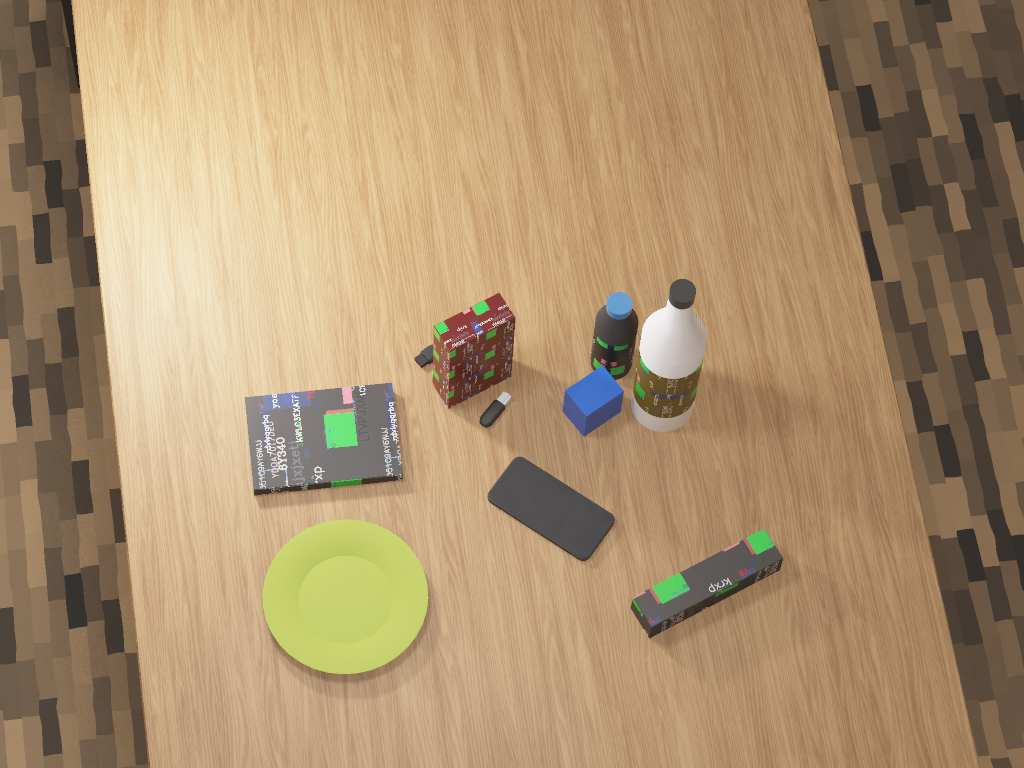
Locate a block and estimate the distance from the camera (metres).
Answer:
(593, 401), 3.524 metres

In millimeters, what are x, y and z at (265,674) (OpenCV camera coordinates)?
(-286, 337, 3427)

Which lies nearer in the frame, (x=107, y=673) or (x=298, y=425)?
(x=298, y=425)

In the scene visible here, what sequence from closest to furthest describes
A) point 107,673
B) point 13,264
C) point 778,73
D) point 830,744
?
point 830,744 → point 778,73 → point 107,673 → point 13,264

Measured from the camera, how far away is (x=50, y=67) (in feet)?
15.946

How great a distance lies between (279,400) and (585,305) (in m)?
0.398

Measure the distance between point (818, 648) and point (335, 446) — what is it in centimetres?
62.1

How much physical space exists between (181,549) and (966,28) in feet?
6.628

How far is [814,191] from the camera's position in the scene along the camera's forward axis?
12.218ft

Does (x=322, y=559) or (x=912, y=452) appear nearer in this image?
(x=322, y=559)

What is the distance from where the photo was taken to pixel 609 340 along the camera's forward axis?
11.505 ft

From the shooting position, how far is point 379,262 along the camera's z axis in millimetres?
3661

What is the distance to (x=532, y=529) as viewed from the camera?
3511 mm

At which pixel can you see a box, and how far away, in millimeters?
[706,583], 3452 millimeters

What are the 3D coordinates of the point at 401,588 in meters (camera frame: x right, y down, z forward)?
(-0.130, 0.240, 3.468)

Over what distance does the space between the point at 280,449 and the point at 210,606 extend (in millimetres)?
210

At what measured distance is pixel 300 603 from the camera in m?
3.461

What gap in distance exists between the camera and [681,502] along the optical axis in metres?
3.536

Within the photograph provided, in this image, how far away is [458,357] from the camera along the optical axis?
3.462m
